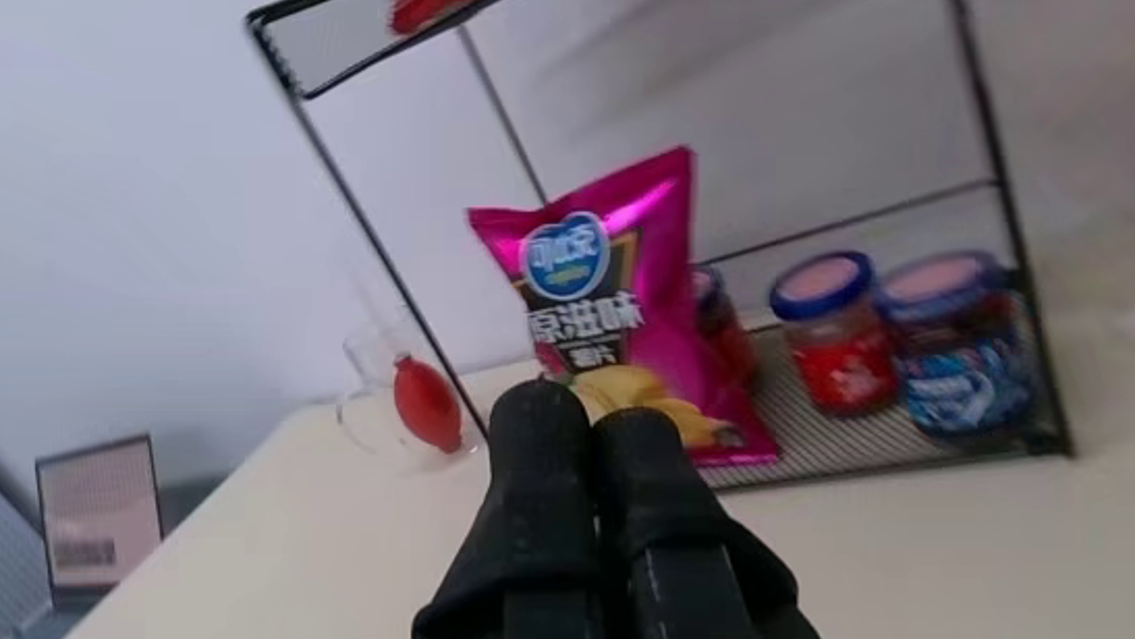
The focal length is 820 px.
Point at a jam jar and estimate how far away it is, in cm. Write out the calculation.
Location: (947, 306)
Edges: (932, 256), (978, 434)
Span in the image = √((978 - 932)² + (434 - 256)²) = 184 px
True span ≈ 8.9 cm
Depth = focal length · true span / span in the image = 820 · 8.9 / 184 = 39.7 cm
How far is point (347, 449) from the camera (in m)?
0.78
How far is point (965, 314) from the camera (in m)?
0.36
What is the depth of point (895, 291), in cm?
38.8
